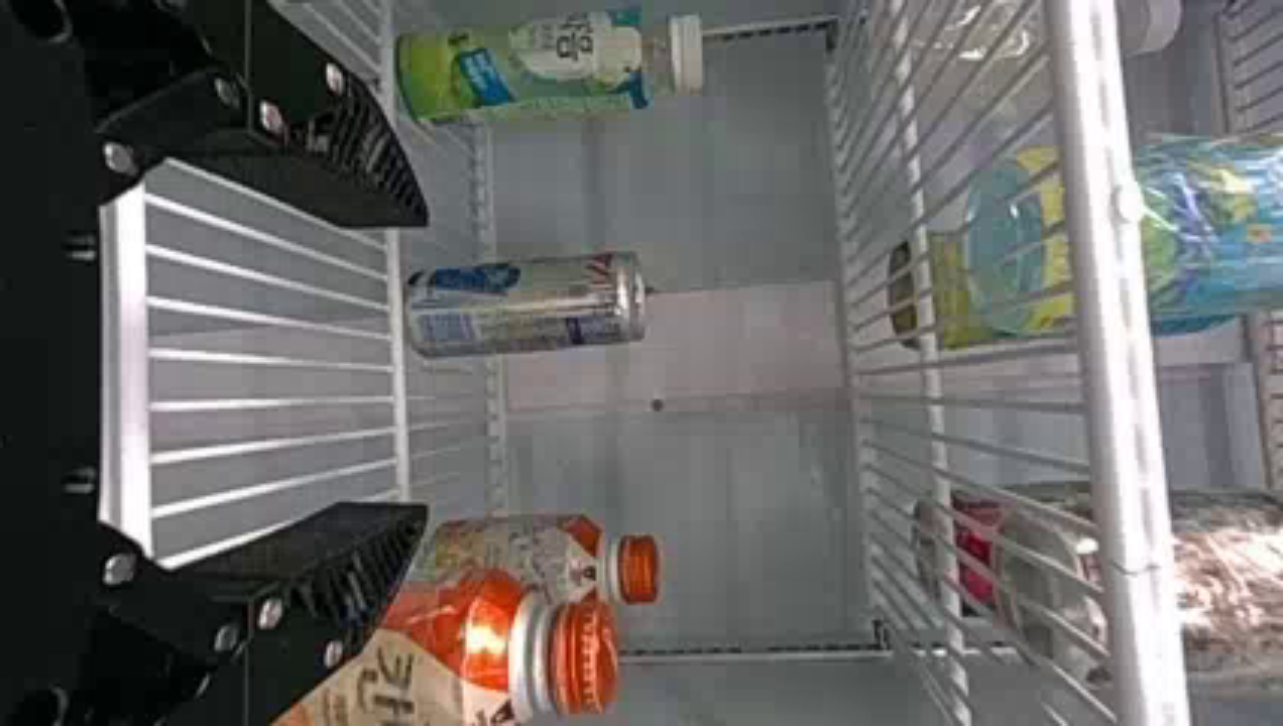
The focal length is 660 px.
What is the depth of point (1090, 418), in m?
0.164
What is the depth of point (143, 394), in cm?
19.8
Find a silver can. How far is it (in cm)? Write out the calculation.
Position in the image: (558, 304)
Endpoints: (407, 317), (642, 295)
Apparent span = sqrt((642 - 407)^2 + (317 - 295)^2) = 236 px
Real span: about 13.3 cm
Depth = focal length * real span / apparent span = 660 * 13.3 / 236 = 37.2 cm
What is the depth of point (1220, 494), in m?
0.226
